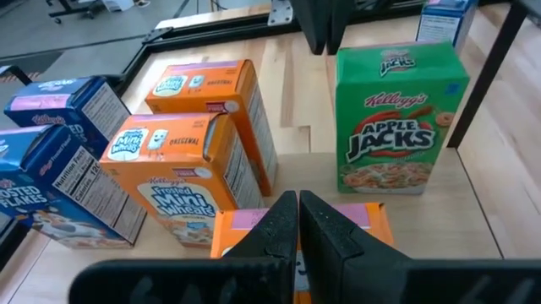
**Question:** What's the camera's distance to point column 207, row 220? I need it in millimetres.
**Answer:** Approx. 193 mm.

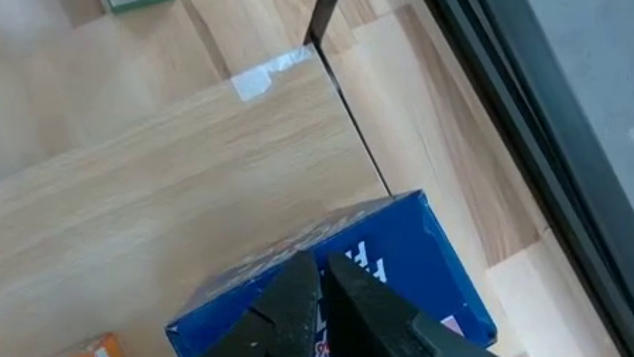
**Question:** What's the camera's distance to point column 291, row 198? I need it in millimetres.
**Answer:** Approx. 232 mm.

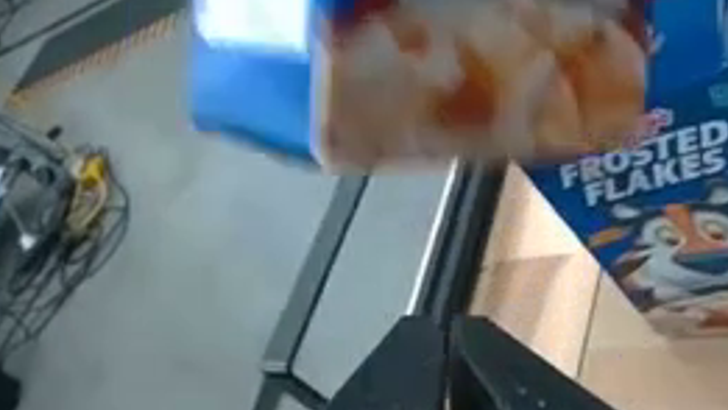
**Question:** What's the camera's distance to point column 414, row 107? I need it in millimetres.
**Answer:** Approx. 128 mm.

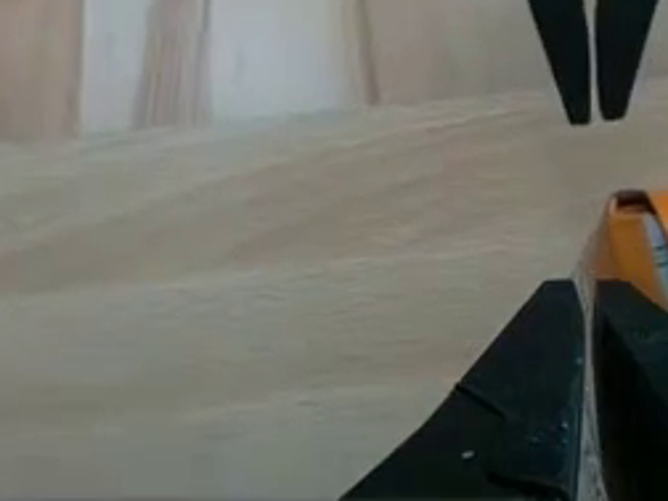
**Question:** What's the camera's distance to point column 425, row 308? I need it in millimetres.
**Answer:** Approx. 231 mm.

